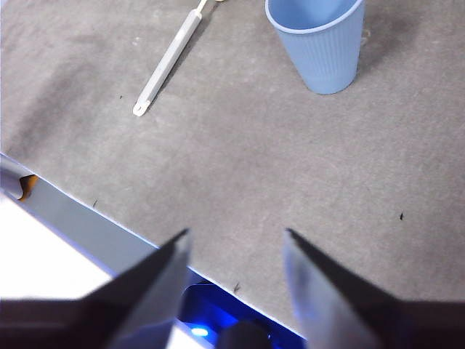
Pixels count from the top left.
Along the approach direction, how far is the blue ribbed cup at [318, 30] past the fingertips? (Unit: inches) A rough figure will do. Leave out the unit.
6
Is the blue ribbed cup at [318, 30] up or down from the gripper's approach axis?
up
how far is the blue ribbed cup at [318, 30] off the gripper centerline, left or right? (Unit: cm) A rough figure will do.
6 to the right
